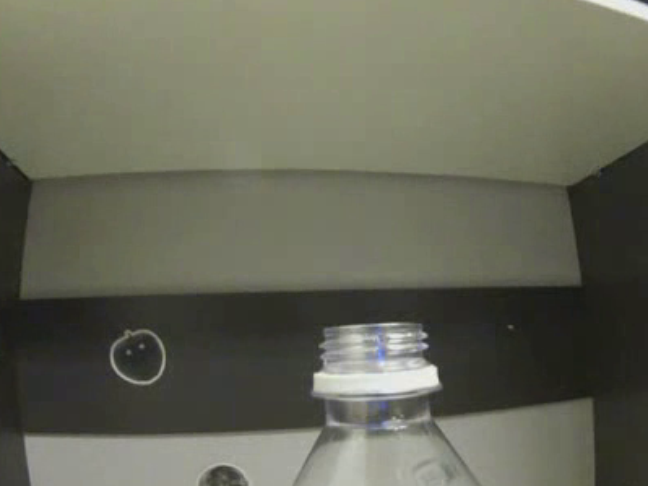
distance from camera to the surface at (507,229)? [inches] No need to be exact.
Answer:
about 18 inches
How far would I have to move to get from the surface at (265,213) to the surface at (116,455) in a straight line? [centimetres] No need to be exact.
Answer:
about 25 centimetres
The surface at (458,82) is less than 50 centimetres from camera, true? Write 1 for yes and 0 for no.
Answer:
1
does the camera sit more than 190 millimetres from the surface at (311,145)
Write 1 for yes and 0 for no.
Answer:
1
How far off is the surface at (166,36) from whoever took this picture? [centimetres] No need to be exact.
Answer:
about 25 centimetres
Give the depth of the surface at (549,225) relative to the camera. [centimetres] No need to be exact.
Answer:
about 46 centimetres
